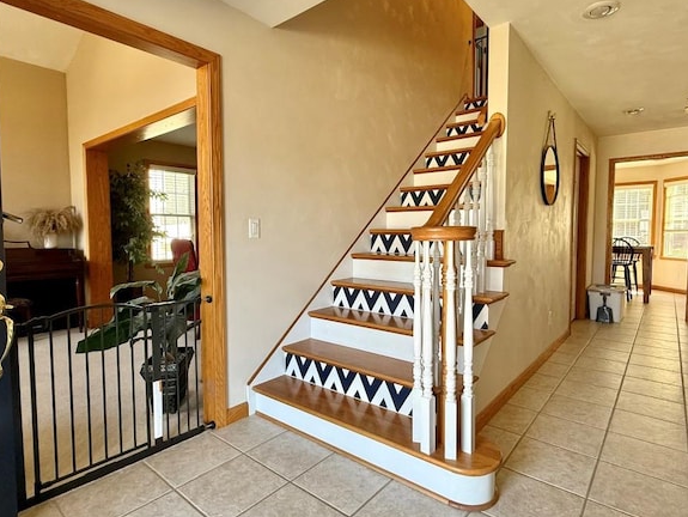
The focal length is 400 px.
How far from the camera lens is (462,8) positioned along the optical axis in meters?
5.06

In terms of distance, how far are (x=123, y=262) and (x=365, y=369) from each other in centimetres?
425

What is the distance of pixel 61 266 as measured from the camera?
4.51m

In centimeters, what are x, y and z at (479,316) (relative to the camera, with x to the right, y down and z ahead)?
(78, 34, 233)

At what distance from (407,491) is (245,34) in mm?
2574

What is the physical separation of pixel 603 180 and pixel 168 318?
5743 mm

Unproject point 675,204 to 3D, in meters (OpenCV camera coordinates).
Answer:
(6.17, -1.01, 7.33)

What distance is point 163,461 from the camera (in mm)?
2064

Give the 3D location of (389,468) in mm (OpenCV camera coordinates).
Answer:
(213, 974, 1893)

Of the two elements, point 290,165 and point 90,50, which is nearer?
point 290,165

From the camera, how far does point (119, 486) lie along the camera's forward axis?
1.88 m

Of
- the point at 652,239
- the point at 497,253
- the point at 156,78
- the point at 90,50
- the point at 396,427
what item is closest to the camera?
the point at 396,427

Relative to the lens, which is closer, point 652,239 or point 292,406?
point 292,406

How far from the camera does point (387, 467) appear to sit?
1.90 meters

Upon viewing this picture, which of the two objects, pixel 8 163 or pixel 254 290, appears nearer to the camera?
pixel 254 290

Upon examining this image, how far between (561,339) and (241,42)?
3.83 meters

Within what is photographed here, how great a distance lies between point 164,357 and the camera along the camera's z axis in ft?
7.57

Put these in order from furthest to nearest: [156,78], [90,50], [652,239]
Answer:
[652,239] → [90,50] → [156,78]

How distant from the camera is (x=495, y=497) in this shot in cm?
173

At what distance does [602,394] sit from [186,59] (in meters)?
3.37

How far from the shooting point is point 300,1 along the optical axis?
2.21m

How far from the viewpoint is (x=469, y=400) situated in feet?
5.68

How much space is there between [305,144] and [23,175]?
3.79 meters
